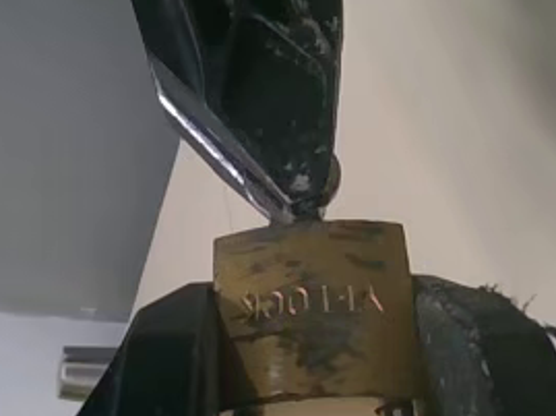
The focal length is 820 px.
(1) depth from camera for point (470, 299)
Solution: 8.7 centimetres
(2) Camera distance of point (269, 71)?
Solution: 11.4 centimetres
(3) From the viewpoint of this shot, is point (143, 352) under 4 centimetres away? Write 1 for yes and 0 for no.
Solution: 0
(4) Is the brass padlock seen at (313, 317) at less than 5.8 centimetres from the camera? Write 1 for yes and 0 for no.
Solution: 0
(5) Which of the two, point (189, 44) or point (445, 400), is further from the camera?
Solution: point (189, 44)
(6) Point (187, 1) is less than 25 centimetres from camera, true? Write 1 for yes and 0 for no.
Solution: 1
